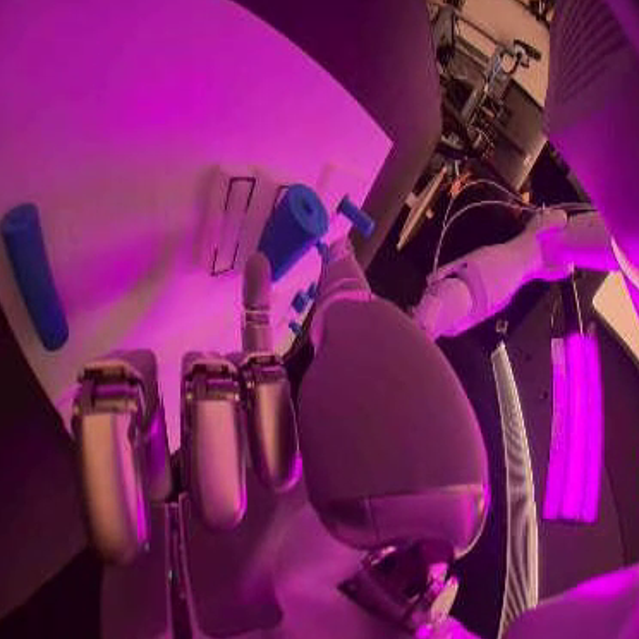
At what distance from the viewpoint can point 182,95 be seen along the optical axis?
6.8 cm

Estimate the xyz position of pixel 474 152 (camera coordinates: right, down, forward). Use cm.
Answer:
(45.8, -38.8, 52.7)

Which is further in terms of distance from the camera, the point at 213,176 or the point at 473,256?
the point at 473,256

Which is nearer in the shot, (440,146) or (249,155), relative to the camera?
(249,155)

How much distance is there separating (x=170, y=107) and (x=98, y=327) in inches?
3.79

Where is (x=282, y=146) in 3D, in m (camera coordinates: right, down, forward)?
(-0.023, -0.092, 0.136)

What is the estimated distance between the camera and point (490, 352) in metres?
2.722

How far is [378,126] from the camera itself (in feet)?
0.749

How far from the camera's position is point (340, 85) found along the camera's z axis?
0.462ft

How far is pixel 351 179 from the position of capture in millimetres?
250

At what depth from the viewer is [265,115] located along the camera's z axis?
110mm

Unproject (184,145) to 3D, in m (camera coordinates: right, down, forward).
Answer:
(-0.060, -0.065, 0.083)

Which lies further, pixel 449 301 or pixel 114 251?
pixel 449 301

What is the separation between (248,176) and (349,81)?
0.112 meters

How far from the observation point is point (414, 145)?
0.392m

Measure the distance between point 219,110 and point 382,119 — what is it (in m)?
0.211

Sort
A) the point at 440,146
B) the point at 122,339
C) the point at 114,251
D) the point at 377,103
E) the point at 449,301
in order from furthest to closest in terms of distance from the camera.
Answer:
the point at 440,146, the point at 449,301, the point at 377,103, the point at 122,339, the point at 114,251

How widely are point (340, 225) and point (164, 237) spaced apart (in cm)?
24.0

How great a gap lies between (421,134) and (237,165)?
438 mm

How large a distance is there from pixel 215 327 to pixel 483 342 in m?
3.440

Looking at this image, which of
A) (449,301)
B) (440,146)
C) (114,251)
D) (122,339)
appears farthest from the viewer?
(440,146)

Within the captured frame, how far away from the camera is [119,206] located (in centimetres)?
7.1

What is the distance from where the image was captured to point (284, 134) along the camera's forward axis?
0.131 meters
